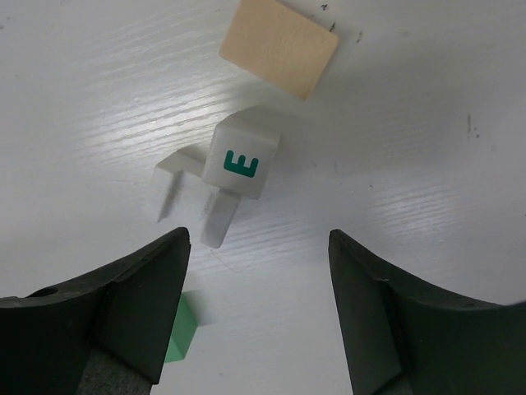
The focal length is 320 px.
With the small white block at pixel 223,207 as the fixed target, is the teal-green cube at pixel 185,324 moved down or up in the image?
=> up
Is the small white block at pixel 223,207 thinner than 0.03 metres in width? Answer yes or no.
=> yes
